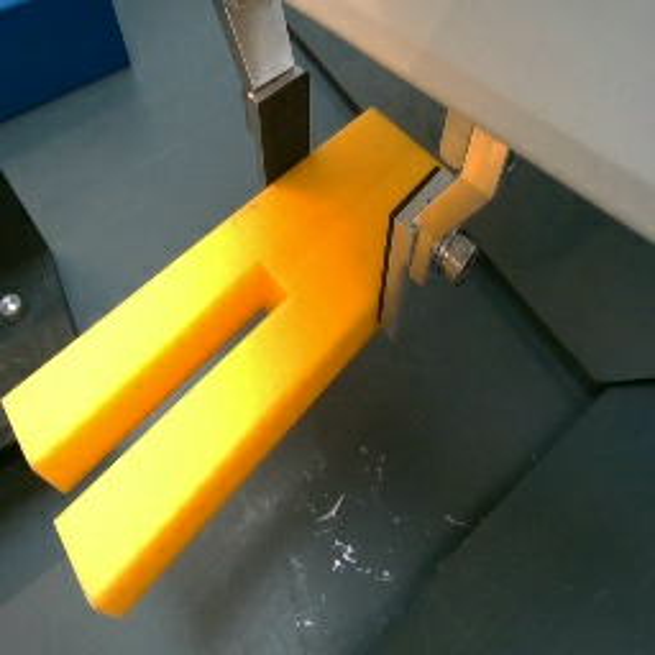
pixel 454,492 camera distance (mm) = 179
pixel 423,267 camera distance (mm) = 116
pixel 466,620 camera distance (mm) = 137
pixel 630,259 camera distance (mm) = 183
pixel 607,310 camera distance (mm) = 188
